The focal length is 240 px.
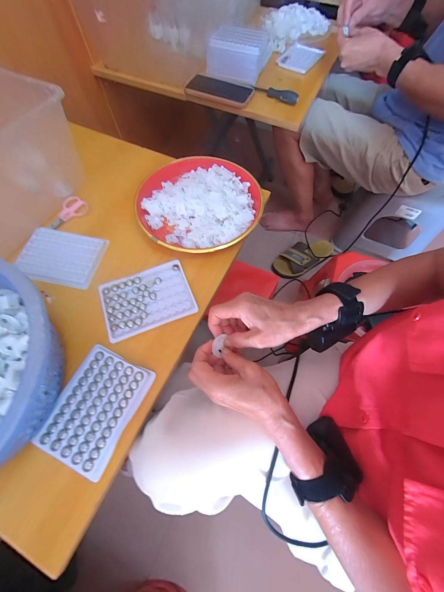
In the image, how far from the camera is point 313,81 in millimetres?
686

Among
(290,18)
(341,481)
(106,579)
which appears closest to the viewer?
(341,481)

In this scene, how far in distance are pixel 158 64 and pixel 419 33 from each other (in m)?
0.720

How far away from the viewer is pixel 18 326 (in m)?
0.294

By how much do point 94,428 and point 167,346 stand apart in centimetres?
12.6

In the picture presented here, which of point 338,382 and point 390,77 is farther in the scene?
point 390,77

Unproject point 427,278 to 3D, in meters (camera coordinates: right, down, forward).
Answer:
(0.260, -0.022, 0.299)

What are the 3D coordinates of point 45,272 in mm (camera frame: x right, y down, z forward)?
(-278, -37, 373)

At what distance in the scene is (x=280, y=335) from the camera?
0.917 ft

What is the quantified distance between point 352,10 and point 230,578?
5.020 feet

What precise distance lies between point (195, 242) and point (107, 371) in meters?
0.230

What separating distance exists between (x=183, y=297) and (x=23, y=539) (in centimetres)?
31.7

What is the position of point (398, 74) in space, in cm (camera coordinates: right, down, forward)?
(39.8, -49.9, 53.1)

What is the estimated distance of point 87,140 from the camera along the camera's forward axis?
0.462 meters

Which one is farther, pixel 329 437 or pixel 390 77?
pixel 390 77

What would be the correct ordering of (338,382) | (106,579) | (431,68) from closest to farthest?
(338,382) → (431,68) → (106,579)

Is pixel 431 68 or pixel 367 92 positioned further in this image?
pixel 367 92

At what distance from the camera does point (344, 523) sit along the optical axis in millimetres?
222

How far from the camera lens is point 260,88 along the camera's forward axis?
23.09 inches

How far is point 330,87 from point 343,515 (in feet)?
3.296

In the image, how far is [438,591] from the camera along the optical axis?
0.479 ft

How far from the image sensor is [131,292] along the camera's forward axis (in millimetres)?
359

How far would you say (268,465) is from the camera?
27.7cm
